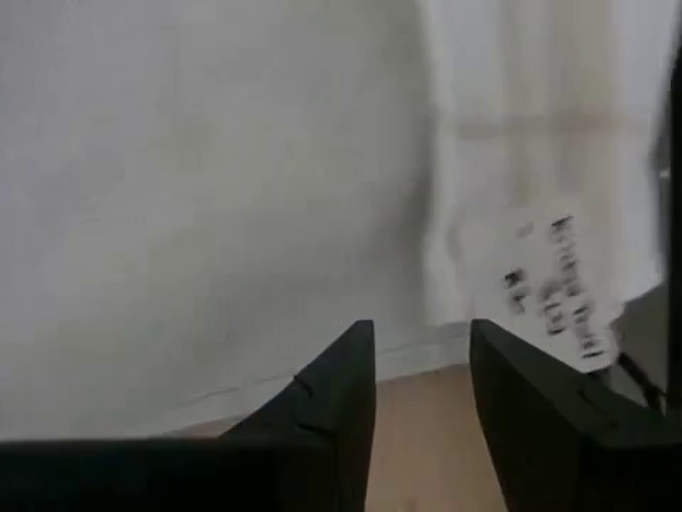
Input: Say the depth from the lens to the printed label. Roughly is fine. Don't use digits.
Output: fifteen centimetres
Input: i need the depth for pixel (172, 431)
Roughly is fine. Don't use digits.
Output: thirteen centimetres
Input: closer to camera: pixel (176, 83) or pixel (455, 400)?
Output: pixel (176, 83)
